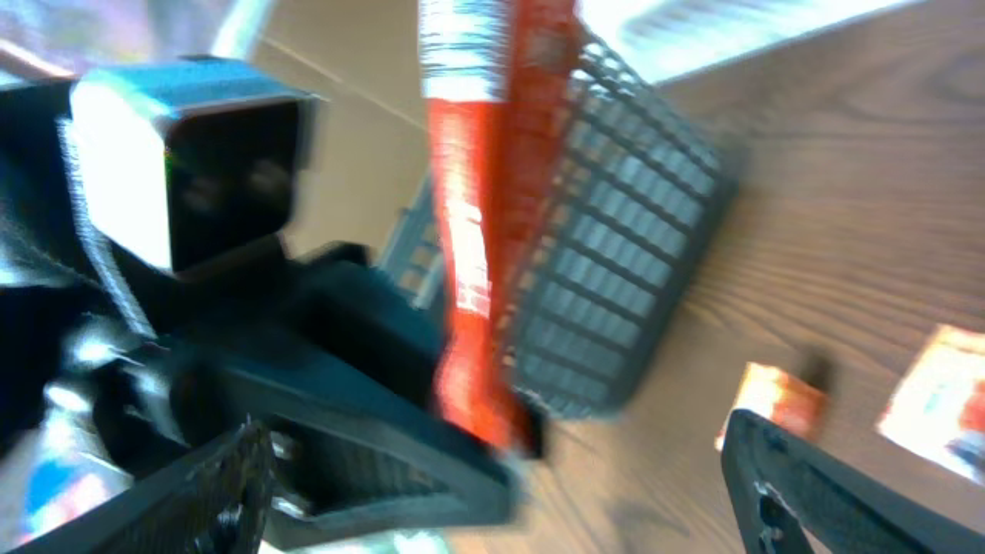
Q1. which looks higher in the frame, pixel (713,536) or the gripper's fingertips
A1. the gripper's fingertips

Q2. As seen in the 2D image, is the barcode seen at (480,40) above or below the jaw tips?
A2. above

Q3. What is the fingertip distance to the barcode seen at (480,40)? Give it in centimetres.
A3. 7.8 centimetres

